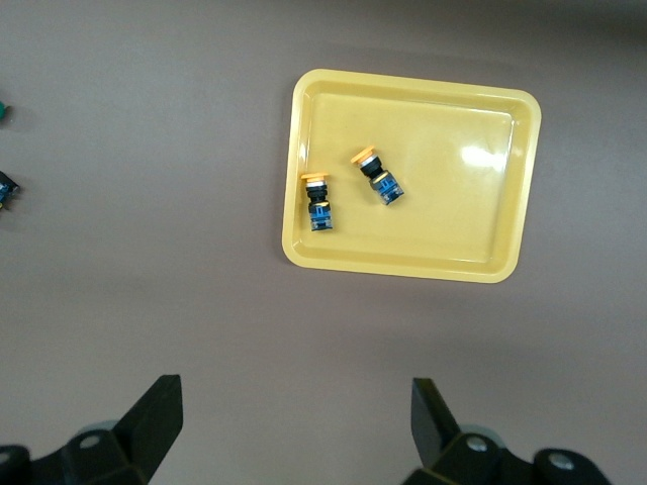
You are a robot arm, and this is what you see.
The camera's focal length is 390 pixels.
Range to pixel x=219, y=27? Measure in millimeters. 525 mm
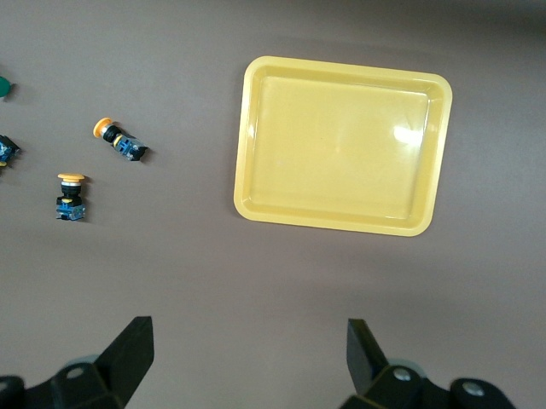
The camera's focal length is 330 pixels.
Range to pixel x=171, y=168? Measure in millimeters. 571 mm
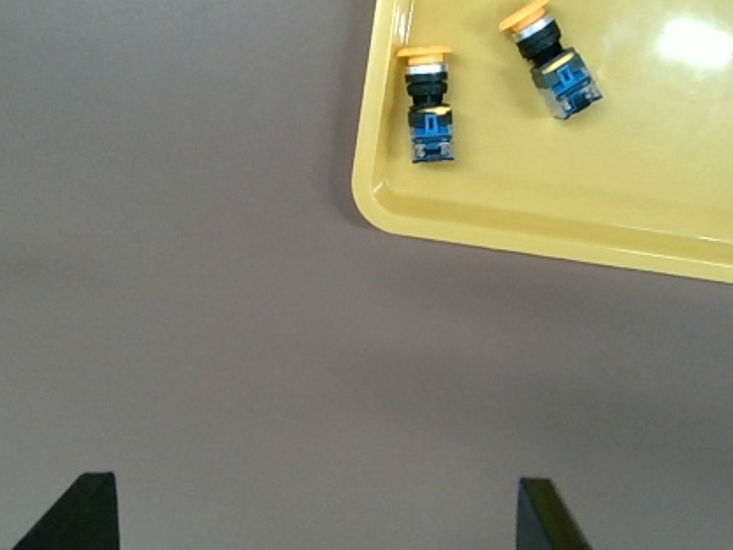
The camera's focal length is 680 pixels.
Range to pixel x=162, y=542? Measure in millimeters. 582 mm
